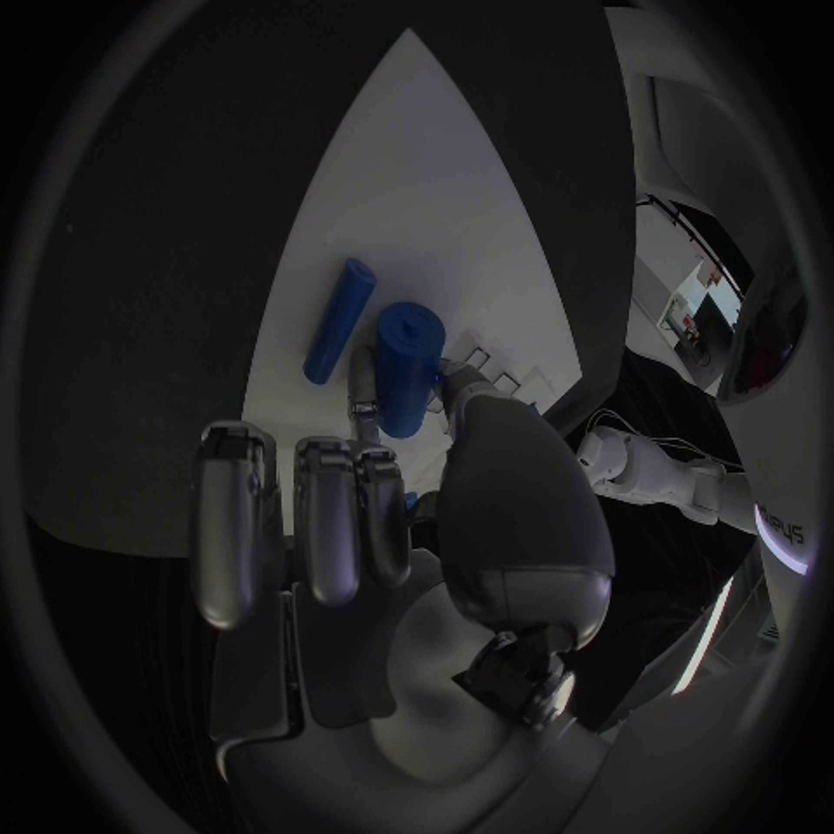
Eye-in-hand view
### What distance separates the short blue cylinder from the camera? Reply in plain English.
Approximately 4.1 in.

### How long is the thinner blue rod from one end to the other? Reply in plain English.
It comes to about 2.0 in.

